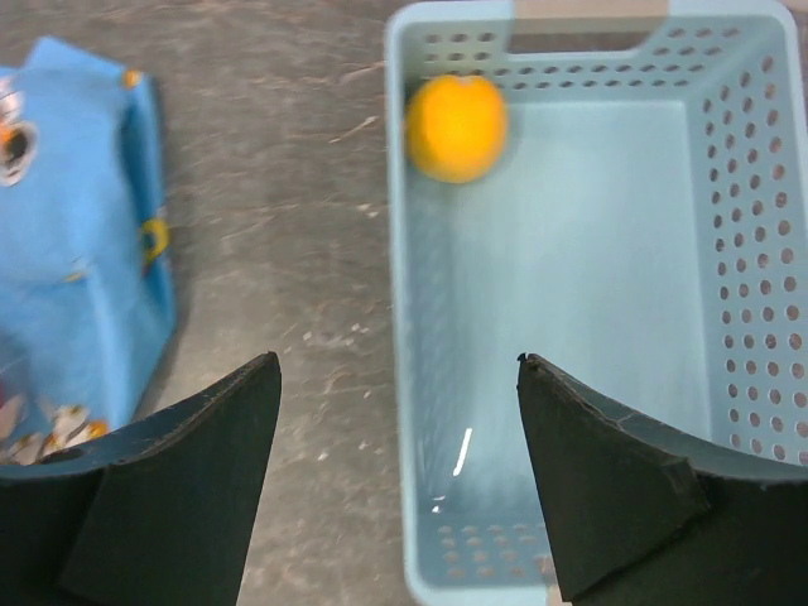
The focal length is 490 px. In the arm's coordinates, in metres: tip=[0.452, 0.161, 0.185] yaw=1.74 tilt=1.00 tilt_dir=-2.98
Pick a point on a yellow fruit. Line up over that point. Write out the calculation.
Yellow fruit: at (456, 114)
Going straight down, the gripper lands at: (396, 359)
Gap right in the image ≈ 0.033 m
Gap up in the image ≈ 0.133 m
Image right, in the arm's axes = (cos(yaw), sin(yaw)) = (cos(1.74), sin(1.74)) = (-0.168, 0.986)
Image up, in the arm's axes = (-sin(yaw), cos(yaw)) = (-0.986, -0.168)
Move = gap right × image right + gap up × image up = 0.033 × (-0.168, 0.986) + 0.133 × (-0.986, -0.168) = (-0.137, 0.010) m
Goal = tip + move = (0.452, 0.161) + (-0.137, 0.010) = (0.315, 0.171) m
Length of the move = √((-0.137)² + 0.010²) = 0.137 m
Lined up to begin with (within 0.02 m)? 0.137 ≥ 0.02, so no
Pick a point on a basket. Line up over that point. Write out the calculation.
Basket: at (633, 236)
Going straight down, the gripper lands at: (396, 359)
Gap right in the image ≈ 0.156 m
Gap up in the image ≈ 0.080 m
Image right, in the arm's axes = (cos(yaw), sin(yaw)) = (cos(1.74), sin(1.74)) = (-0.168, 0.986)
Image up, in the arm's axes = (-sin(yaw), cos(yaw)) = (-0.986, -0.168)
Move = gap right × image right + gap up × image up = 0.156 × (-0.168, 0.986) + 0.080 × (-0.986, -0.168) = (-0.105, 0.140) m
Goal = tip + move = (0.452, 0.161) + (-0.105, 0.140) = (0.347, 0.301) m
Length of the move = √((-0.105)² + 0.140²) = 0.175 m
Lined up to begin with (within 0.02 m)? 0.175 ≥ 0.02, so no
